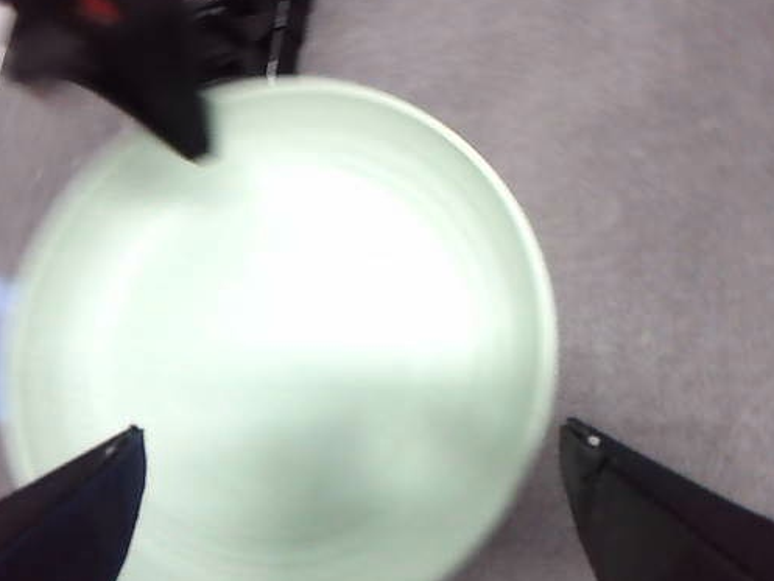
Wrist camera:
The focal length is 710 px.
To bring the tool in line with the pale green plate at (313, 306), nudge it left.
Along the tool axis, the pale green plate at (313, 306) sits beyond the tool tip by 136 millimetres.
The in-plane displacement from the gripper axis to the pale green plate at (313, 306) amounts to 15 millimetres to the left and 23 millimetres down.
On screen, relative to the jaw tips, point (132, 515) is lower.
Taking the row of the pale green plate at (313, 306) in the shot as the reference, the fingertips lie below it.
